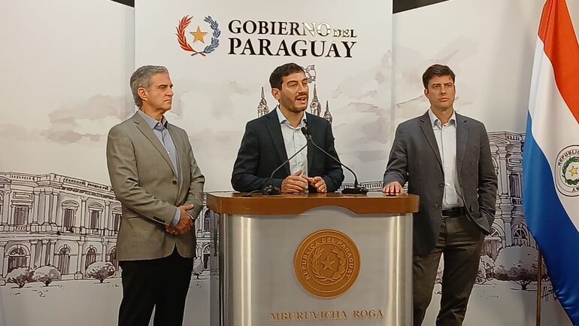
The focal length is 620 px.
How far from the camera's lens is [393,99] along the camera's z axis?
4.21 m

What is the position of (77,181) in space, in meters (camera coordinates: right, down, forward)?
(-1.30, 0.12, 3.78)

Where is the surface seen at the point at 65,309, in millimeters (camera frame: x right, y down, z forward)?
(-1369, 890, 3764)

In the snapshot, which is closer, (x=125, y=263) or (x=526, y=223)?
(x=125, y=263)

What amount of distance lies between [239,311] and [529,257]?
257 centimetres

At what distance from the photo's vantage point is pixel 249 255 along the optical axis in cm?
237

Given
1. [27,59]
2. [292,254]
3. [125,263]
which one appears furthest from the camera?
[27,59]

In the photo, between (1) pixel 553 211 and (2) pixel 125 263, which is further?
(1) pixel 553 211

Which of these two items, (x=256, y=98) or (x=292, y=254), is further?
(x=256, y=98)

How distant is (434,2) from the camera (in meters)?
4.20

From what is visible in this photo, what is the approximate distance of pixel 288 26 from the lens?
407cm

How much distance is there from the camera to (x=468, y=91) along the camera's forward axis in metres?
4.20

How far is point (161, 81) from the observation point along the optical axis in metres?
3.11

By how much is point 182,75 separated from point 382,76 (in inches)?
51.6

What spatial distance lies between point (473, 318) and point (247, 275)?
2391mm

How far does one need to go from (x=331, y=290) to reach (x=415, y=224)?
43.5 inches

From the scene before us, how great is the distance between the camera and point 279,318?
2369 millimetres

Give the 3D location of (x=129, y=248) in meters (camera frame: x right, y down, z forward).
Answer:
(-0.75, 0.40, 2.91)

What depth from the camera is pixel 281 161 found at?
10.6ft

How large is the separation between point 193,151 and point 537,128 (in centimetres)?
217

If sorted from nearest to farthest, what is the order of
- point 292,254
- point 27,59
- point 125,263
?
point 292,254 → point 125,263 → point 27,59

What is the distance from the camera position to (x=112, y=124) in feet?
12.6

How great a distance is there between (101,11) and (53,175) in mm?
1042
